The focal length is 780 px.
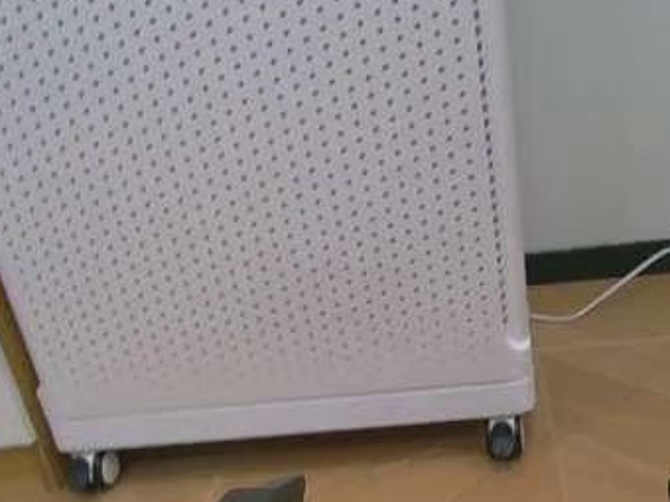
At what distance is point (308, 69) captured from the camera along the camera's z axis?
0.734 meters

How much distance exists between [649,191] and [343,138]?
26.73 inches

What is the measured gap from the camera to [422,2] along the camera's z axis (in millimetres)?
697

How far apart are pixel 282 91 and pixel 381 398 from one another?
338 millimetres

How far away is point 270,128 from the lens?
0.758 metres

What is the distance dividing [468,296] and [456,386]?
0.352 ft

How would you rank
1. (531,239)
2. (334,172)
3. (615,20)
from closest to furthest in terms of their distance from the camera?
(334,172), (615,20), (531,239)

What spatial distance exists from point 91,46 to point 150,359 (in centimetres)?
32.3

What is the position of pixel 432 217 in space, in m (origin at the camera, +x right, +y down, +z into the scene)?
(0.097, -0.032, 0.763)

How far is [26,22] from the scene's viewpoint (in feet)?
2.497

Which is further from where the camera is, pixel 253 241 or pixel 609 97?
pixel 609 97

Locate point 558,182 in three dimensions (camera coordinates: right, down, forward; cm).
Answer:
(36.2, -11.2, 122.8)

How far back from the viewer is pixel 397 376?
82.8cm

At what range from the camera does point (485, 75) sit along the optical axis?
713 millimetres

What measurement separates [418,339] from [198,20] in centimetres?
37.3

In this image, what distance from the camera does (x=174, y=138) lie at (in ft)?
2.548

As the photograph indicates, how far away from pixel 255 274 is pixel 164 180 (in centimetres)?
12.7

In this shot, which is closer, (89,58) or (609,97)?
(89,58)

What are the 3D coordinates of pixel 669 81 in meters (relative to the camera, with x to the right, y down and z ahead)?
(0.511, -0.262, 1.147)

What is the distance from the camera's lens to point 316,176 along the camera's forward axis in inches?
30.21

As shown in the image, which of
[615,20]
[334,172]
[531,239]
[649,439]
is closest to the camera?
[334,172]

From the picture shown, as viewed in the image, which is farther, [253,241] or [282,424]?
[282,424]

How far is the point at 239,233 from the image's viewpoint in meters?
0.800
